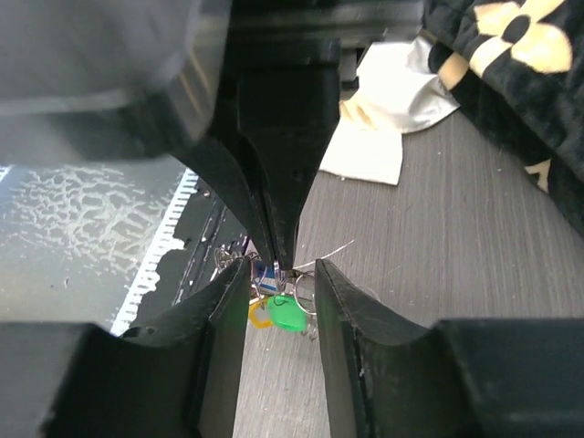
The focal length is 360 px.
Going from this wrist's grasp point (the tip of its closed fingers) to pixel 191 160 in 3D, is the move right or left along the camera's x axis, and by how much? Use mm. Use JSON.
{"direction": "left", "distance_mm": 28}

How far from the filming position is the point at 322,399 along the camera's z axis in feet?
1.109

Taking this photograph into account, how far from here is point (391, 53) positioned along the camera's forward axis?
49.0 cm

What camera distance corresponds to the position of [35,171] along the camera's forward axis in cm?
59.6

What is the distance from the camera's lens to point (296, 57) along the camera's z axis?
7.5cm

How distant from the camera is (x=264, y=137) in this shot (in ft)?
0.291

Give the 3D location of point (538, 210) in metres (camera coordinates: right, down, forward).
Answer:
(0.284, -0.014, 0.400)

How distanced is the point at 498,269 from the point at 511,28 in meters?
0.251

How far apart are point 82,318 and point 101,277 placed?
54mm

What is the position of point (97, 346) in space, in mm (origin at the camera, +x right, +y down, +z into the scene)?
(-18, 12, 34)

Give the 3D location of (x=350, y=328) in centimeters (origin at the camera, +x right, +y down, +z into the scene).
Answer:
(1.4, 2.3, 7.7)

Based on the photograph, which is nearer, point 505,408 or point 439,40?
point 505,408

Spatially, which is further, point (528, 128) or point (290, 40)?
point (528, 128)

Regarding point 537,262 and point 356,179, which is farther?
point 356,179

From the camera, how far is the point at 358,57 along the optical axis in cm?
12.2

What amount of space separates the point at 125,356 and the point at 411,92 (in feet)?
1.656

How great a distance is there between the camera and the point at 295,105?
0.078m

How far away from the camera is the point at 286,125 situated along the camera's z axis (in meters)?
0.079

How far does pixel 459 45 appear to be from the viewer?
435 millimetres

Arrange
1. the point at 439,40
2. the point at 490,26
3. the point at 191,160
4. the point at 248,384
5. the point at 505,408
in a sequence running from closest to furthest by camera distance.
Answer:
the point at 505,408 < the point at 191,160 < the point at 248,384 < the point at 490,26 < the point at 439,40

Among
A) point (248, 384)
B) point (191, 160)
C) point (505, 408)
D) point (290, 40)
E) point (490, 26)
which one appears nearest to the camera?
point (505, 408)

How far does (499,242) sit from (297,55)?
0.393 meters

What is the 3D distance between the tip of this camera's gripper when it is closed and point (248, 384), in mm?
255

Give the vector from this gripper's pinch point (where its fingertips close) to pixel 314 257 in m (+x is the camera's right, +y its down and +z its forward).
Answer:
(0.034, 0.023, 0.270)

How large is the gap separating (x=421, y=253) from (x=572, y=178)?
15.9cm

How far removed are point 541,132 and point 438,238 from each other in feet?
0.466

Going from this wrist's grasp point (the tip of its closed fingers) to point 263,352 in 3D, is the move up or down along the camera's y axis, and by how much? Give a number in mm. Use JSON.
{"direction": "down", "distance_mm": 117}
